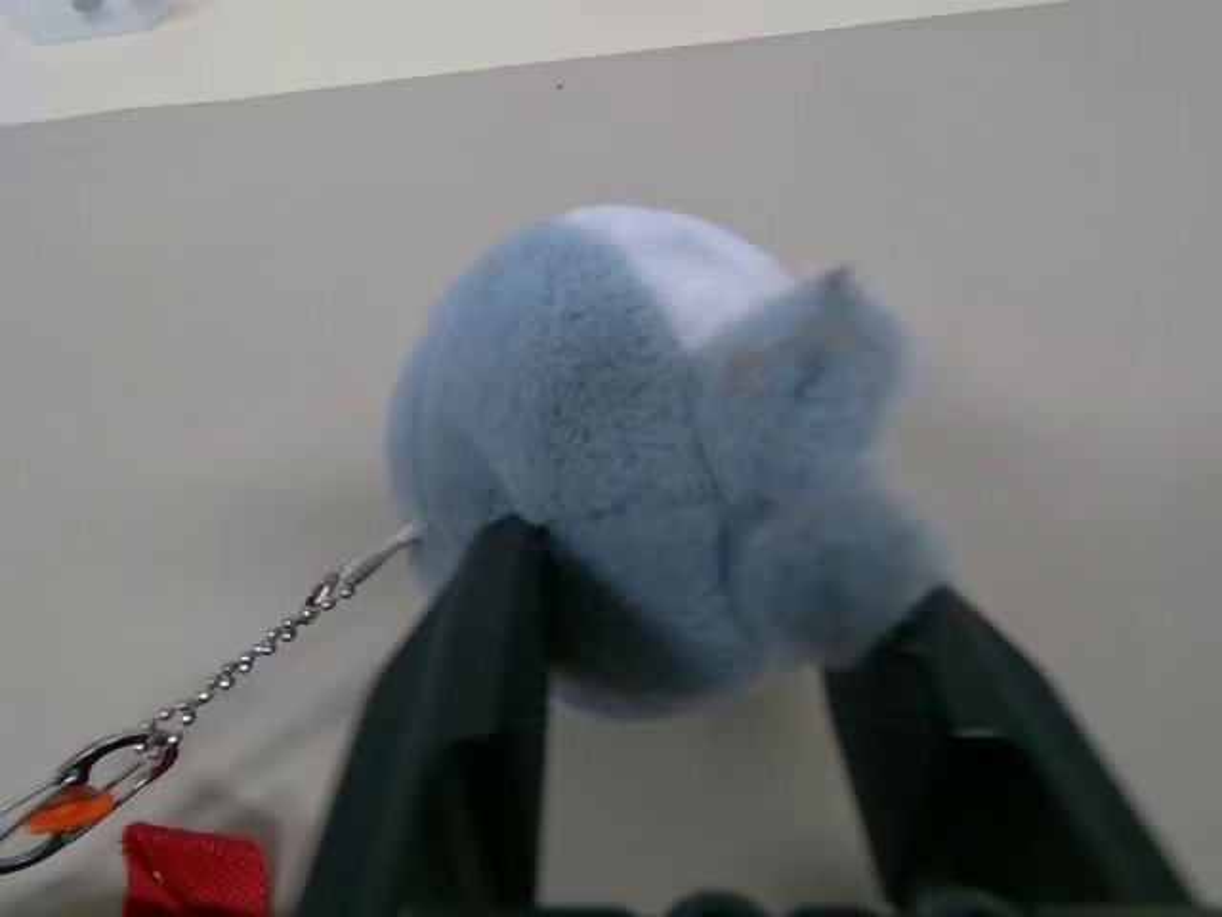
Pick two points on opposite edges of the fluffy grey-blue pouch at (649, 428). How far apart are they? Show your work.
Real size ≈ 6.2 cm
Edges: (609, 206), (700, 701)
Size in pixels = √((700 - 609)² + (701 - 206)²) = 503 px
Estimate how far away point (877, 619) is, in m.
0.068
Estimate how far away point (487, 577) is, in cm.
7.7
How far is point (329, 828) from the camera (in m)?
0.059
